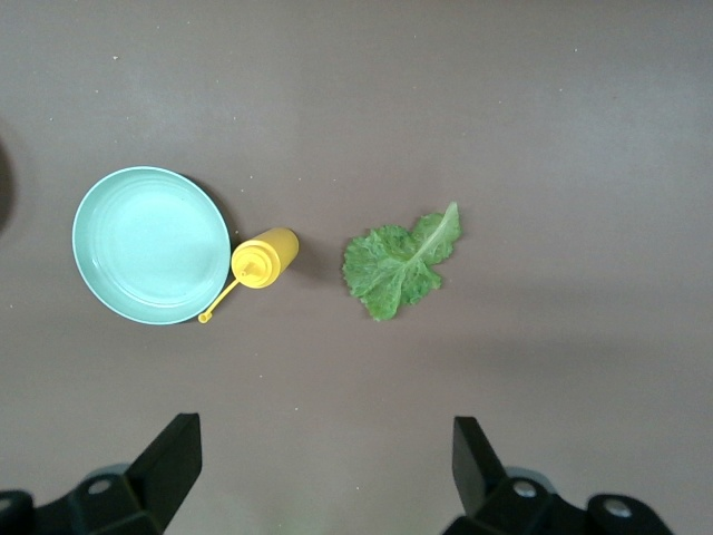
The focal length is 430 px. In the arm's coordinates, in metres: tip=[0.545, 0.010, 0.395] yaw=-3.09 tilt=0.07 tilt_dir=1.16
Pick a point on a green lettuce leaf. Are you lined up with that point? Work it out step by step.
Green lettuce leaf: at (387, 272)
Where the gripper would land: (356, 263)
Error right in the image ≈ 0.037 m
Error up in the image ≈ -0.011 m
Image right, in the arm's axes = (cos(yaw), sin(yaw)) = (cos(-3.09), sin(-3.09)) = (-0.999, -0.052)
Image up, in the arm's axes = (-sin(yaw), cos(yaw)) = (0.052, -0.999)
Move = error right × image right + error up × image up = 0.037 × (-0.999, -0.052) + (-0.011) × (0.052, -0.999) = (-0.038, 0.009) m
Goal = tip + move = (0.545, 0.010) + (-0.038, 0.009) = (0.507, 0.019) m
Length of the move = √((-0.038)² + 0.009²) = 0.039 m
Lined up (within 0.02 m)? 0.039 ≥ 0.02, so no
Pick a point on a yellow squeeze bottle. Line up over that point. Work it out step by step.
Yellow squeeze bottle: at (259, 261)
Where the gripper would land: (356, 263)
Error right in the image ≈ -0.088 m
Error up in the image ≈ 0.027 m
Image right, in the arm's axes = (cos(yaw), sin(yaw)) = (cos(-3.09), sin(-3.09)) = (-0.999, -0.052)
Image up, in the arm's axes = (-sin(yaw), cos(yaw)) = (0.052, -0.999)
Move = error right × image right + error up × image up = -0.088 × (-0.999, -0.052) + 0.027 × (0.052, -0.999) = (0.089, -0.022) m
Goal = tip + move = (0.545, 0.010) + (0.089, -0.022) = (0.634, -0.012) m
Length of the move = √(0.089² + (-0.022)²) = 0.092 m
Lined up before the move (within 0.02 m)? 0.092 ≥ 0.02, so no
